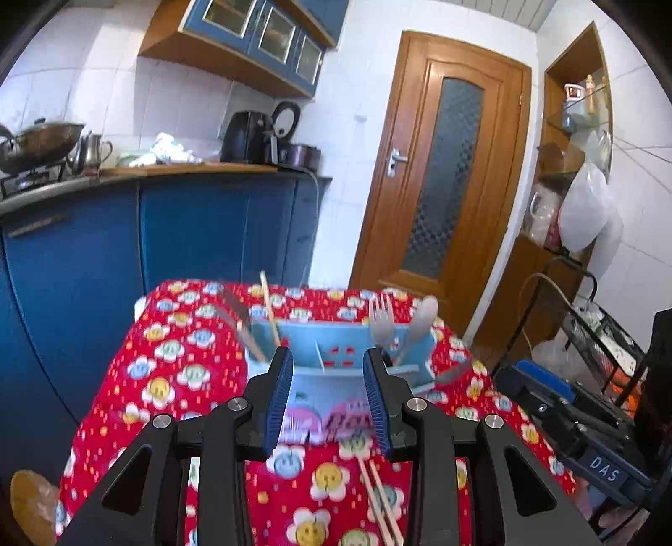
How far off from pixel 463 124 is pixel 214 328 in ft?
5.220

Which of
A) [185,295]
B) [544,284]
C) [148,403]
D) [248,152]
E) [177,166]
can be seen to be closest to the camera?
[148,403]

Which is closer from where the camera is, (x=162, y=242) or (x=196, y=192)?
(x=162, y=242)

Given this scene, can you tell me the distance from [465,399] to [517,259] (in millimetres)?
1174

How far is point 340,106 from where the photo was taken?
53.21 inches

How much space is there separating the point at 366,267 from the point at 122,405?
1.547 m

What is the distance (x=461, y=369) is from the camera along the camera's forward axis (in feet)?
0.774

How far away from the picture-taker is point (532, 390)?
4.38 inches

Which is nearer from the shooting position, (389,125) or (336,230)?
(389,125)

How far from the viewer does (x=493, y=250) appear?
4.404 ft

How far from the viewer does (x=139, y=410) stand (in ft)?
0.672

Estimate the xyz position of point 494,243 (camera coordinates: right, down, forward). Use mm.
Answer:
(993, -269, 1327)

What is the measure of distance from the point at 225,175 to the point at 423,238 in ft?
3.831

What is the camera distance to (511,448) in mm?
50

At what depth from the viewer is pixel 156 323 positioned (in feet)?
1.075

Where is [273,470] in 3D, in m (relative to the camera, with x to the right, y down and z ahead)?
(-0.053, 0.168, 0.193)

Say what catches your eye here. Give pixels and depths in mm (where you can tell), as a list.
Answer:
- red flowered cloth (177, 370): 270 mm
- light blue utensil holder (336, 353): 262 mm
- wire rack (605, 336)
- fork (382, 321): 255 mm
- chopstick (269, 307)
- spoon (424, 315): 262 mm

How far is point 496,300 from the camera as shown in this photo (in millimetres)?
1294
